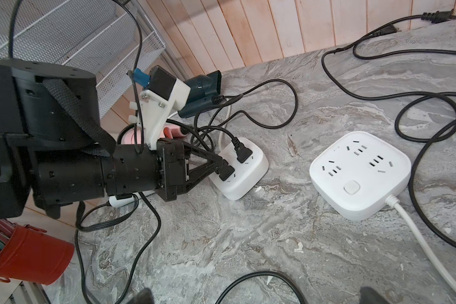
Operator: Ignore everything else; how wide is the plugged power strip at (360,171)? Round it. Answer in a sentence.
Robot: Side to side, the width of the plugged power strip at (360,171) is about 10 centimetres.
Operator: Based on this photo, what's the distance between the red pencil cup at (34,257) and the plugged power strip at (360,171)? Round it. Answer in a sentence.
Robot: The real-world distance between the red pencil cup at (34,257) and the plugged power strip at (360,171) is approximately 64 centimetres.
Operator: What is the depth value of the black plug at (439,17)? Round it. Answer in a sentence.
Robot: The estimated depth of the black plug at (439,17) from the camera is 39 centimetres.
